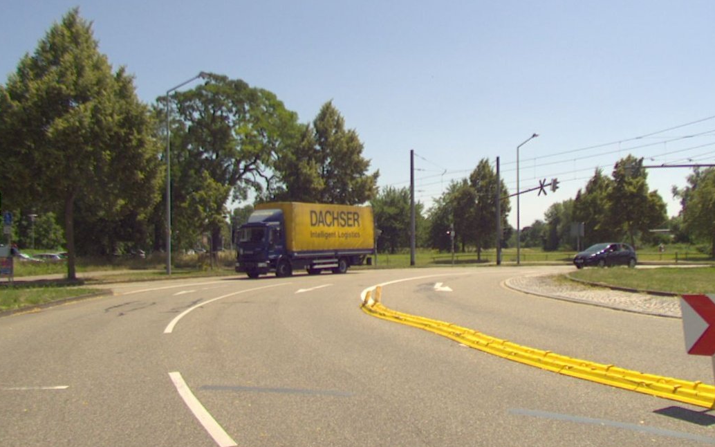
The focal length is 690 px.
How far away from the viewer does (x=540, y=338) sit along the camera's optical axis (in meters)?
8.50

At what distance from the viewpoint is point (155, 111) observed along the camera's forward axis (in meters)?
31.5

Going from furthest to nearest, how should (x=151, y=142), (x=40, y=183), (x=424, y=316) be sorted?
(x=151, y=142) > (x=40, y=183) > (x=424, y=316)

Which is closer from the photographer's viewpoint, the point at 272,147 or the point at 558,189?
the point at 272,147

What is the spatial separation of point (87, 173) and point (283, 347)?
23151 millimetres

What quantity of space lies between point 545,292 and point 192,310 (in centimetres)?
840

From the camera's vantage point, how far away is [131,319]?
42.6 ft

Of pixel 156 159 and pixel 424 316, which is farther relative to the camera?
pixel 156 159

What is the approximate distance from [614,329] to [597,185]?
63013 mm

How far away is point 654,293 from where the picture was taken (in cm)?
1449

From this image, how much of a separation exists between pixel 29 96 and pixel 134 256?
2314cm

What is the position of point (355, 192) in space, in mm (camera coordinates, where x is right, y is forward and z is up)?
(-120, 48286, 2129)

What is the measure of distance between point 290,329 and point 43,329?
4.44 metres

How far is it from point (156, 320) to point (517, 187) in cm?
5669

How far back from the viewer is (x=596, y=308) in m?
12.5

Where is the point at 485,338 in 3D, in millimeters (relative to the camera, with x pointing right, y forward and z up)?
(1717, 9257, -1496)

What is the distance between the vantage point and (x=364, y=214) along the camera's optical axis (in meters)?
37.9

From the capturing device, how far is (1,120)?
3204 centimetres

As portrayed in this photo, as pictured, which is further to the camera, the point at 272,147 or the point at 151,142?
the point at 272,147

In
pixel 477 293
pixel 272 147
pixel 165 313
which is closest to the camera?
pixel 165 313

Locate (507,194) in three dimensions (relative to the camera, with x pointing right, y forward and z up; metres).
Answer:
(14.26, 65.74, 2.64)

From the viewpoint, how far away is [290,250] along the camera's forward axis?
109 feet

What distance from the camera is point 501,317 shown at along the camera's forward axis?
11711 millimetres
